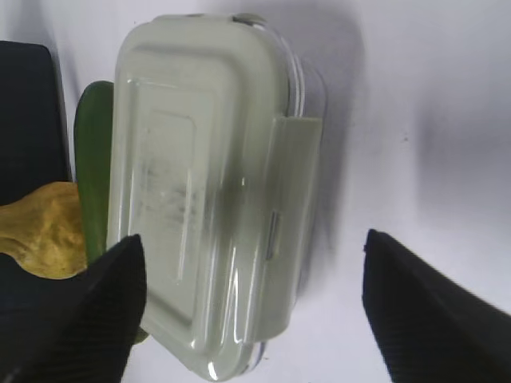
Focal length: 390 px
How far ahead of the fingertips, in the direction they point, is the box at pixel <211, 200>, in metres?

Looks like 0.026 metres.

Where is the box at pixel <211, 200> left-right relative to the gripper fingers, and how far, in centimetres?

It comes to 1.4 centimetres left.

